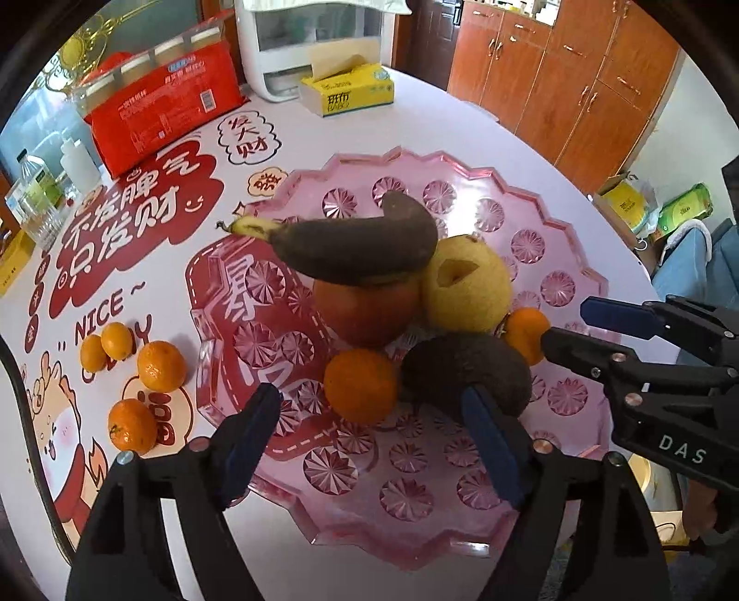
In the image, the yellow pear at pixel [467, 289] is, relative to the pink scalloped plastic tray at pixel [578, 259], on the left.
To place the yellow tissue box at pixel [347, 88] at the dark avocado at pixel [467, 370], the robot would have to move it horizontally to the right in the image.
In this picture, the pink scalloped plastic tray at pixel [578, 259] is positioned, with respect to the mandarin at pixel [360, 386], to the right.
In this photo, the way the pink scalloped plastic tray at pixel [578, 259] must go, left or right, to reach the red apple at pixel [365, 310] is left.
Vertical direction in the photo, the yellow tissue box at pixel [347, 88] to the red apple at pixel [365, 310]: down.
toward the yellow tissue box at pixel [347, 88], the camera-relative depth direction for the red apple at pixel [365, 310]: farther
